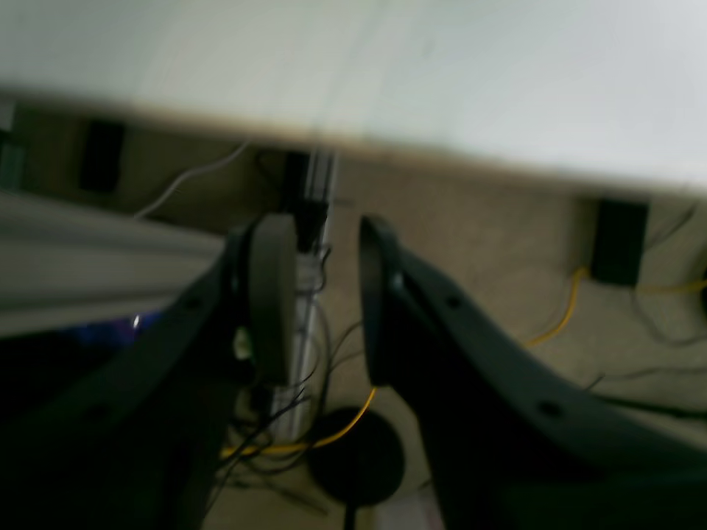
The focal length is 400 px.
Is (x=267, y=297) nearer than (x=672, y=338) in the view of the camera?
Yes

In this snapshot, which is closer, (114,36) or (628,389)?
(114,36)

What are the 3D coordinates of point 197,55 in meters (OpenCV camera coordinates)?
(-0.061, -0.082, 0.153)

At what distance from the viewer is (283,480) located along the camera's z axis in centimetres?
92.2

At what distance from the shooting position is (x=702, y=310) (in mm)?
895

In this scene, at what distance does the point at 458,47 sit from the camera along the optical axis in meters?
0.154

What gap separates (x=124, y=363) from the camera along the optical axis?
0.208 feet

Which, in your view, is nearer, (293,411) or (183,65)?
(183,65)

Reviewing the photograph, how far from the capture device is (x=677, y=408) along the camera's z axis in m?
0.898

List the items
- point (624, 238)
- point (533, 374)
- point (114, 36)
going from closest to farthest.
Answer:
point (533, 374) < point (114, 36) < point (624, 238)

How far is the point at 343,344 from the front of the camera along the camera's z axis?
899mm

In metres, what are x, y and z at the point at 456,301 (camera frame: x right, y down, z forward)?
(0.020, 0.007, 0.082)

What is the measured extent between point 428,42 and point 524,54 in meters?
0.036

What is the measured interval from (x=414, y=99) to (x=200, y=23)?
0.286ft

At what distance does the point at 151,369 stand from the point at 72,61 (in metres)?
0.159

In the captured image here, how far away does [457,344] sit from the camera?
6.9 cm

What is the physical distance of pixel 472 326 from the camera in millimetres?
74

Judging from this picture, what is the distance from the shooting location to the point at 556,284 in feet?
2.880

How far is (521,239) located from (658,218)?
0.289 metres

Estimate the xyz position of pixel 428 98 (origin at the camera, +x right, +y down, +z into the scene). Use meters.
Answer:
(0.028, -0.063, 0.154)

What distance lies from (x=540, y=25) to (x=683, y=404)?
3.429 ft

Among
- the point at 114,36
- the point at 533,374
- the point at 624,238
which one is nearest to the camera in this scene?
the point at 533,374
